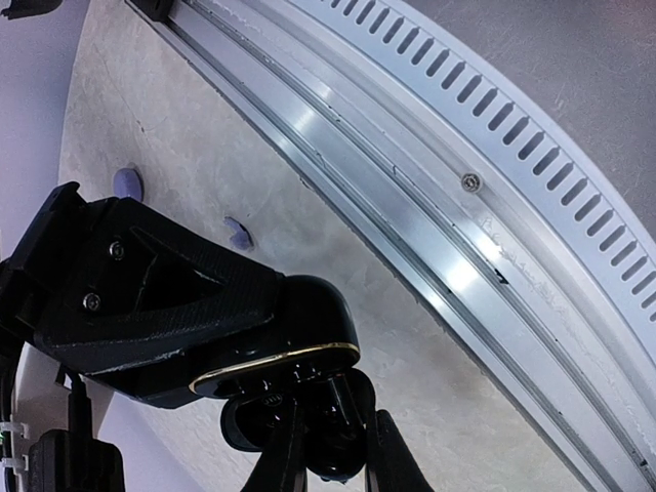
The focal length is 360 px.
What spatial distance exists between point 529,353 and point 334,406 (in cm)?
15.3

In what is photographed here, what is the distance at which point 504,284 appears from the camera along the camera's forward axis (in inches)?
7.46

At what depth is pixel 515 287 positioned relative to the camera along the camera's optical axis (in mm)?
186

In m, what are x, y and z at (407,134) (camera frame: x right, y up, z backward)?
(0.044, 0.063, -0.194)

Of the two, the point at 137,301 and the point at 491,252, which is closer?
the point at 137,301

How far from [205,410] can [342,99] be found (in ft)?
1.428

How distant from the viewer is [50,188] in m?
0.627

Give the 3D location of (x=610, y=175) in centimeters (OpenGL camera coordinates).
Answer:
(14.0, 3.5, -14.0)

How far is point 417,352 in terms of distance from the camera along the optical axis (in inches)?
9.25

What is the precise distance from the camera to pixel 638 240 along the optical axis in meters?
0.139

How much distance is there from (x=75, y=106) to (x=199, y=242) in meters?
0.510

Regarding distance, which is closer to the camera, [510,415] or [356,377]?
[356,377]

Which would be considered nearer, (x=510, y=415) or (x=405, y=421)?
(x=510, y=415)

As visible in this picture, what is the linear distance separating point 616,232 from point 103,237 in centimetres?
23.2

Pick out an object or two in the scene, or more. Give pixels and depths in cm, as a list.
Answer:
- aluminium rail (410, 205): 20.8 cm
- white slotted plate (533, 154): 16.0 cm
- charging case (313, 318): 10.1 cm

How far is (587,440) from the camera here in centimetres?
17.9

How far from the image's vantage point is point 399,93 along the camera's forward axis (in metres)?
0.189

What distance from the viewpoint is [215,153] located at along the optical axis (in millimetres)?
283
